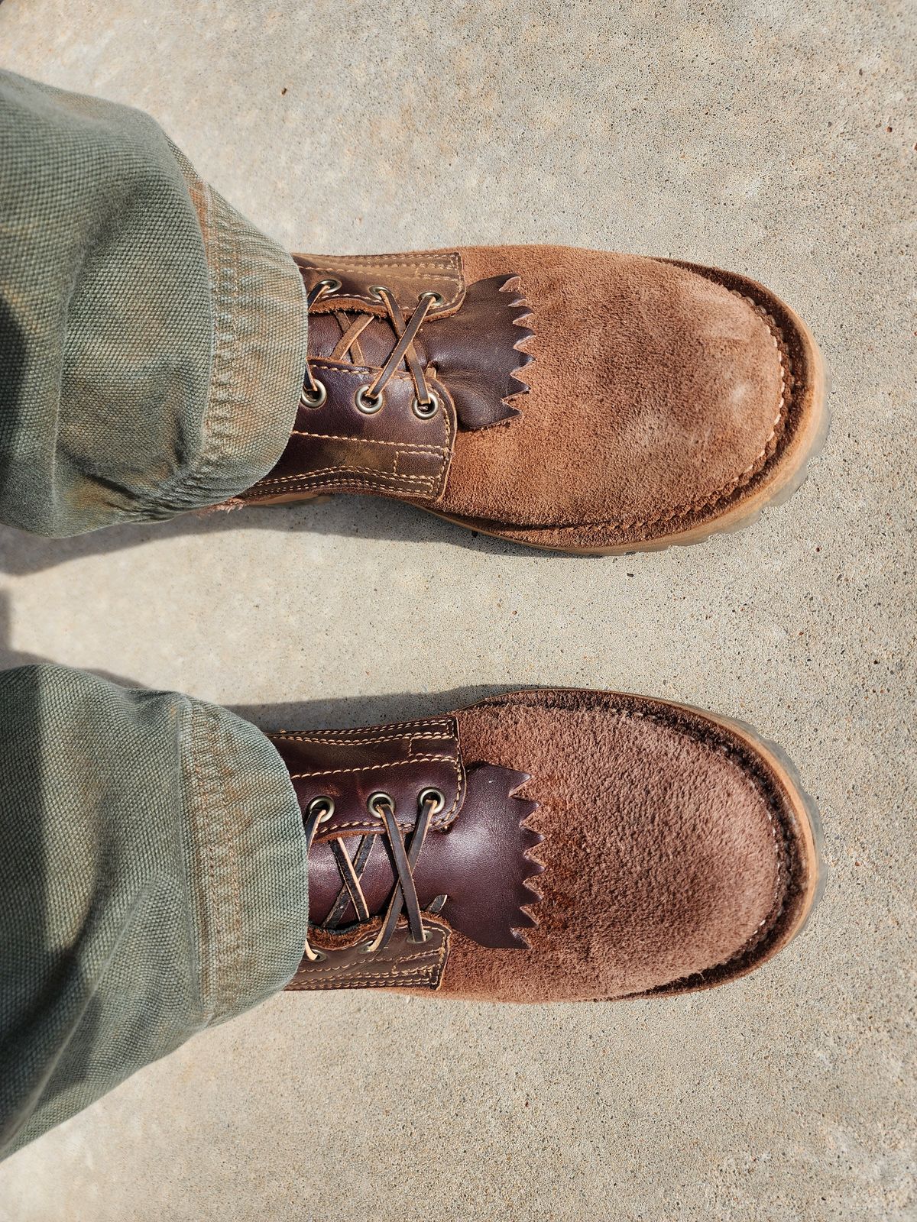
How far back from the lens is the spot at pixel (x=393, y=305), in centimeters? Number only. 38
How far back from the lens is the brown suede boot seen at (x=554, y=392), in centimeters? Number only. 39
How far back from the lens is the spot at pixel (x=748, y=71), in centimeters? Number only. 44
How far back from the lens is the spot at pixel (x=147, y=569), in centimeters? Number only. 48
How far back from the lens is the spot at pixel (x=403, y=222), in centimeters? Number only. 47
